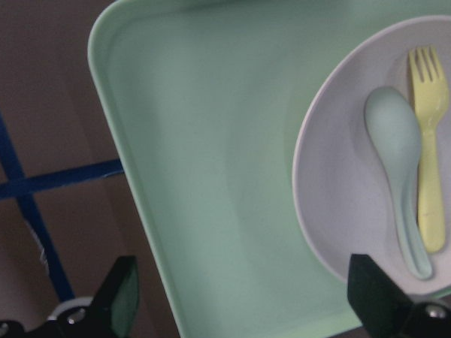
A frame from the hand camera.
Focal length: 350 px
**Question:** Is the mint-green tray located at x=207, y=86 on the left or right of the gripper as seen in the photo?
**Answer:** left

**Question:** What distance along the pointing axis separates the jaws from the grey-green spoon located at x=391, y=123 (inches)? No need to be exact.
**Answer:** 3

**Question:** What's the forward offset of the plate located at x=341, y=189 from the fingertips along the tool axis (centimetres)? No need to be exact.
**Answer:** 9

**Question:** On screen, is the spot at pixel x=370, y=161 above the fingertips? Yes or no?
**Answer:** yes

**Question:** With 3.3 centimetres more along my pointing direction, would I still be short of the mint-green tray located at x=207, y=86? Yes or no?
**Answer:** yes

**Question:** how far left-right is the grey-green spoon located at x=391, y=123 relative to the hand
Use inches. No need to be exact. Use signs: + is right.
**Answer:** 4

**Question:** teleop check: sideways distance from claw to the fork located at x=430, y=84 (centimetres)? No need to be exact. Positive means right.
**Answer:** 13

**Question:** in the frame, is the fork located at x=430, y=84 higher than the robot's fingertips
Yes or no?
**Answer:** yes

